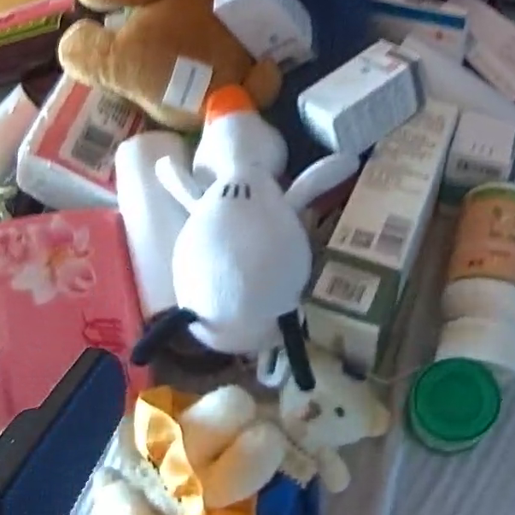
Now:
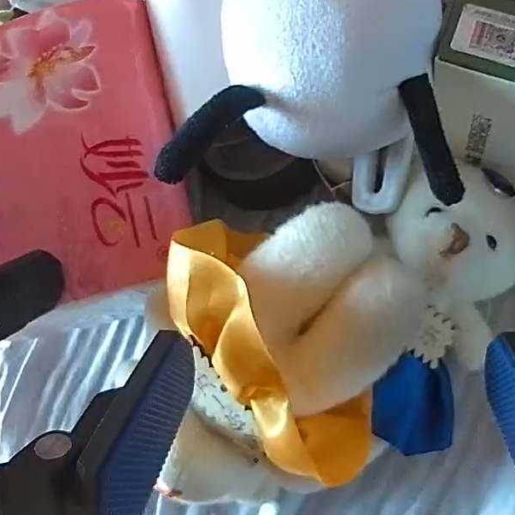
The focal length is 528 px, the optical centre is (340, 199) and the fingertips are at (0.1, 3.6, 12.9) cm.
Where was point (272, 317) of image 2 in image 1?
[195, 450]
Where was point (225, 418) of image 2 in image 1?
[166, 507]
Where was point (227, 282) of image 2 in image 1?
[170, 427]
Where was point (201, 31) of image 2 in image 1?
[160, 255]
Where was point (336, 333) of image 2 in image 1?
[231, 463]
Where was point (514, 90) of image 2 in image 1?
[351, 322]
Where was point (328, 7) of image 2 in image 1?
[235, 272]
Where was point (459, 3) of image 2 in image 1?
[324, 260]
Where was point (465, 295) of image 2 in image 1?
[326, 443]
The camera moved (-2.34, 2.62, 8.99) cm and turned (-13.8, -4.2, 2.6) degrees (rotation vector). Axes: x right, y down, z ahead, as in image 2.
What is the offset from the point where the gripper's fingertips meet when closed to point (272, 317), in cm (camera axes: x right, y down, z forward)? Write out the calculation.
In image 1: (195, 450)
Lens distortion: too large to triangulate
Depth by eye ≈ 11.8 cm
Right of the camera = (x - centre x) * depth / focal length = (272 - 340) * 11.8 / 528 = -1.5 cm
Down from the camera = (y - centre y) * depth / focal length = (317 - 199) * 11.8 / 528 = 2.6 cm
Offset = (right, down, depth) - fingertips = (-1.5, 2.6, 11.8) - (0.1, 3.6, 12.9) = (-1.6, -1.0, -1.1) cm
If I closed now, would that point be between the fingertips? maybe
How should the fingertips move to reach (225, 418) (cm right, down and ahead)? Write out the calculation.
In image 1: (166, 507)
Lens distortion: too large to triangulate
Depth by eye ≈ 13.0 cm
Right of the camera ≈ -3.1 cm
Down from the camera ≈ 5.9 cm
Offset = (right, down, depth) - fingertips = (-3.1, 5.9, 13.0) - (0.1, 3.6, 12.9) = (-3.2, 2.3, 0.1) cm
If I closed now, would that point be between the fingertips? no
